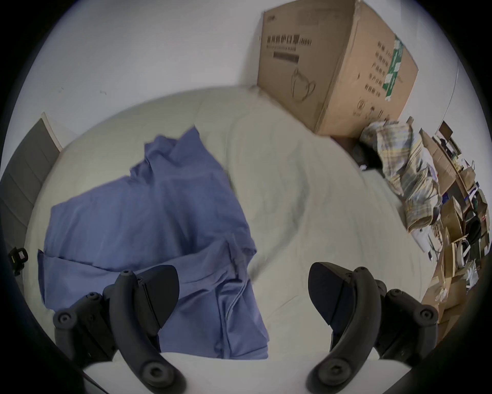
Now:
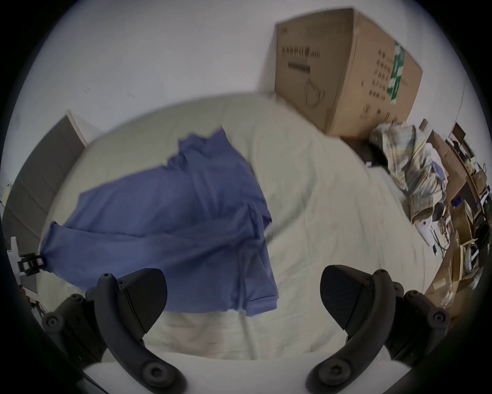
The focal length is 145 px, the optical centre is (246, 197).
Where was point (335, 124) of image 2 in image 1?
[326, 121]
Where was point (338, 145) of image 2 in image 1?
[330, 146]
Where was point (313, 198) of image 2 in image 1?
[305, 215]
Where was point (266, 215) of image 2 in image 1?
[249, 246]
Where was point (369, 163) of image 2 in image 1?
[363, 167]
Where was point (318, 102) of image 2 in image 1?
[307, 97]
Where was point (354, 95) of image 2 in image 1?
[348, 90]
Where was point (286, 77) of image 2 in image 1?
[271, 70]
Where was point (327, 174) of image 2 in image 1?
[321, 182]
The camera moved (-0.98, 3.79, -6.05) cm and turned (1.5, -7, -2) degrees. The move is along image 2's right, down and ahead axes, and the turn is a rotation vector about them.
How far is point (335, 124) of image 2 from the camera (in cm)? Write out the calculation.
Match in image 1: (326, 121)
Lens distortion: too large to triangulate
Estimated depth ≈ 40.1 cm
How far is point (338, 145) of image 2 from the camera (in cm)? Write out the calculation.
Match in image 1: (330, 146)
Lens distortion: too large to triangulate
Estimated depth ≈ 39.3 cm
